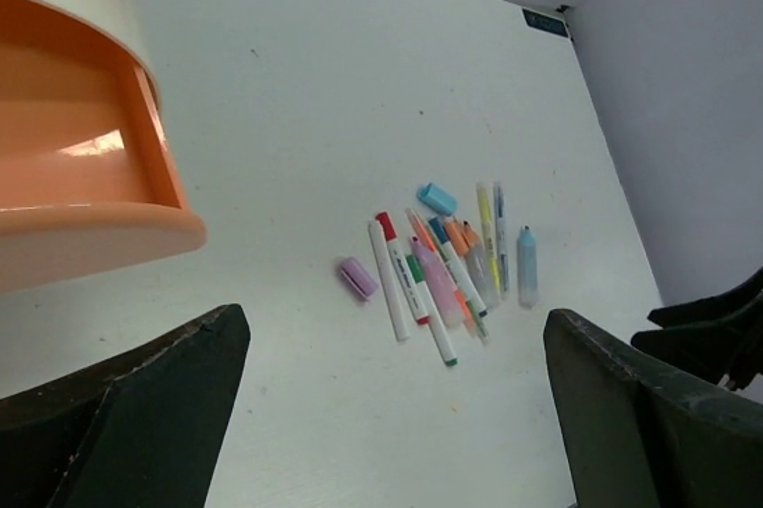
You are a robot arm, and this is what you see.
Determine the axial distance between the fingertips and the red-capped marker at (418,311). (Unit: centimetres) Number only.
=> 23.1
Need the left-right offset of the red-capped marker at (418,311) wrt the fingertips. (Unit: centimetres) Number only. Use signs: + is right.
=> 0.9
